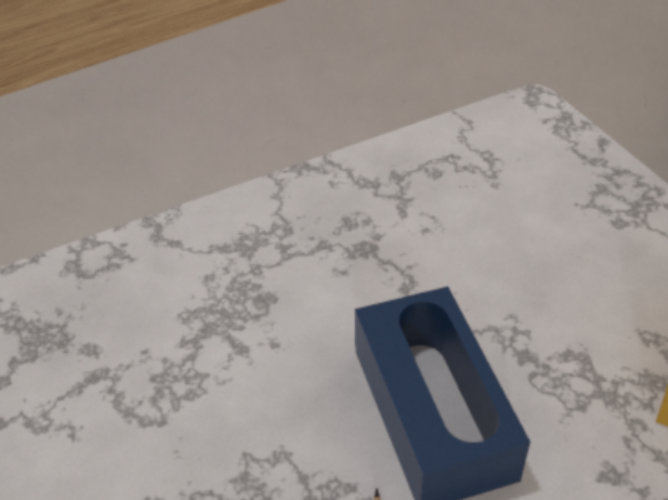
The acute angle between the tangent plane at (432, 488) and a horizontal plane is 90 degrees.
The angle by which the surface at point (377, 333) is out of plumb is 90 degrees.
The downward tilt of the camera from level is 45 degrees.
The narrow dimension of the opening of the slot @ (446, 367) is 21 mm.
